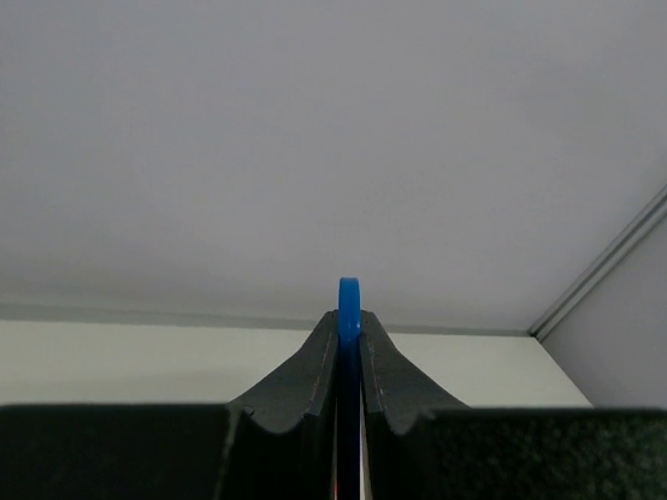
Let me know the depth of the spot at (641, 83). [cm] 61.3 cm.
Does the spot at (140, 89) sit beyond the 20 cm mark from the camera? Yes.
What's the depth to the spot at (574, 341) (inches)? 36.0 in.
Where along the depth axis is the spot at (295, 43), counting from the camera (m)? 0.413 m.
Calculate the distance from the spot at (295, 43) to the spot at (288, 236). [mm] 213 mm.
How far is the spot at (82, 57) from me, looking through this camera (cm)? 36.1 cm.
